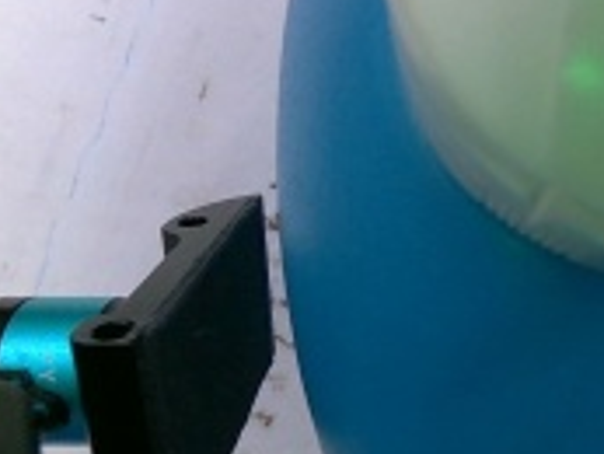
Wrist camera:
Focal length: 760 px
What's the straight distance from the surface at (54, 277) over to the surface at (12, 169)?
35mm
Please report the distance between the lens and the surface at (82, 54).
243mm
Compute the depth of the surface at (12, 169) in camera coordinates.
241mm
